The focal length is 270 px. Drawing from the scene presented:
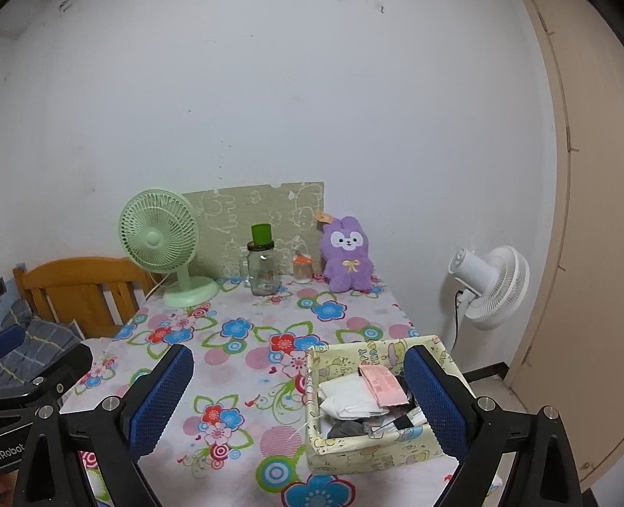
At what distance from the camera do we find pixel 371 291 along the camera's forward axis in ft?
2.332

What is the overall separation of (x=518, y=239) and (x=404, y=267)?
576 mm

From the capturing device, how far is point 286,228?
800 millimetres

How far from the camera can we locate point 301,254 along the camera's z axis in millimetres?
804

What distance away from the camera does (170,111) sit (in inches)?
25.31

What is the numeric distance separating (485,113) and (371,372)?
3.125ft

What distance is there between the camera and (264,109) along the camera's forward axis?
2.227 feet

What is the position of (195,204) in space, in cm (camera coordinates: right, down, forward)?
(-35.5, -15.6, 74.8)

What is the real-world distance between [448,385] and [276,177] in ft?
2.429

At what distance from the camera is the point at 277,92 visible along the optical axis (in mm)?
665

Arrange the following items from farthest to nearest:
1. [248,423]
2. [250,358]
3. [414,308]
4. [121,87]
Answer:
[414,308]
[121,87]
[250,358]
[248,423]

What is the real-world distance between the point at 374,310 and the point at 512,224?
0.759 metres

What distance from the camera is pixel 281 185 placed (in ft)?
2.487

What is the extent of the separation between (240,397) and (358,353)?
202mm

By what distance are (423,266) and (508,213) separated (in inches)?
17.60

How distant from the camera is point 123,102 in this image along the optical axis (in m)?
0.600

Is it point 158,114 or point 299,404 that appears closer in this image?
point 299,404

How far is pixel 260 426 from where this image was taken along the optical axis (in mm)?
316

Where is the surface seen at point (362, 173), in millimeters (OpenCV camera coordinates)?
(154, -242, 764)

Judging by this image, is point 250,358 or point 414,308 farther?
point 414,308

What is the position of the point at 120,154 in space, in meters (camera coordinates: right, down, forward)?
(-0.621, -0.344, 0.658)

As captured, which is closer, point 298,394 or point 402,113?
point 298,394

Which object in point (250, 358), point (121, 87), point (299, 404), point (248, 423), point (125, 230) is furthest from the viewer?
point (121, 87)
